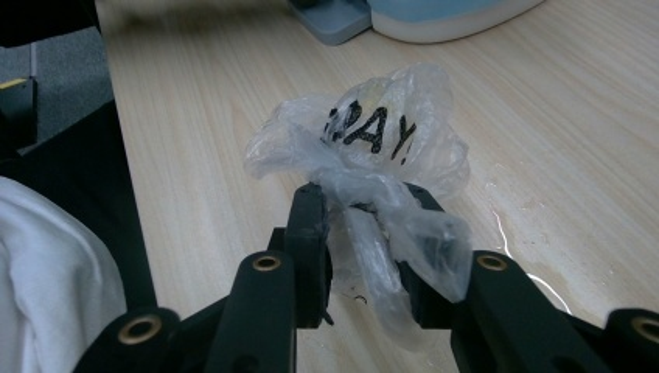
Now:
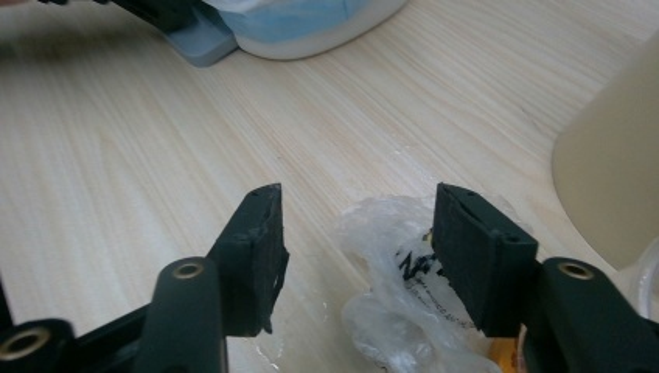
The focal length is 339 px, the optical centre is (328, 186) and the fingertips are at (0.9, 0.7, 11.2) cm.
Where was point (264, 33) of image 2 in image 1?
[406, 12]
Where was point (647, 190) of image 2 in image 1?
out of view
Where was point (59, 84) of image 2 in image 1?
[198, 55]
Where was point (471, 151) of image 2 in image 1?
[651, 164]
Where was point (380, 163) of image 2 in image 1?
[529, 164]
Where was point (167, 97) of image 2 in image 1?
[296, 72]
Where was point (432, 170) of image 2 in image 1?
[597, 180]
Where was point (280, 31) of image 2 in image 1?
[422, 11]
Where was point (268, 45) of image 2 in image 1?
[407, 26]
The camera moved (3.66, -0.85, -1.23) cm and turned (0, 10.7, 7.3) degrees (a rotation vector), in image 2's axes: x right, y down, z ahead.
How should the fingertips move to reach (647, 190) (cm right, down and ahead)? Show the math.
Same point in image 1: out of view, so can't triangulate
Depth by eye ≈ 14.6 cm
Right of the camera = (x - centre x) · depth / focal length = (647 - 328) · 14.6 / 339 = 13.7 cm
Down from the camera = (y - centre y) · depth / focal length = (190 - 186) · 14.6 / 339 = 0.2 cm
Offset = (right, down, depth) - fingertips = (13.7, 0.2, 14.6) - (0.9, 0.7, 11.2) = (12.8, -0.5, 3.4) cm
Would closing now pinch that exact spot? no
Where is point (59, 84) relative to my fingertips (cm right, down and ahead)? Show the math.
Same point in image 1: (198, 55)
Lens distortion: small
With the camera's turn undone = (198, 55) rotated by (0, -10.7, -7.3) degrees = (101, 65)
Shift in x = 101 - 59 = 42 px
Pixels from centre = 101 - 328 = -227 px
Depth = (focal length · move right - pixels from centre · move ahead) / shift = (339 · 3.66 - (-227) · (-1.23)) / 42 = (1240.74 - 279.21) / 42 = 961.53 / 42 = 22.9 cm
Right of the camera ≈ -18.4 cm
Down from the camera ≈ -6.9 cm
Offset = (right, down, depth) - fingertips = (-18.4, -6.9, 22.9) - (0.9, 0.7, 11.2) = (-19.3, -7.6, 11.7) cm
Would closing now pinch that exact spot? no
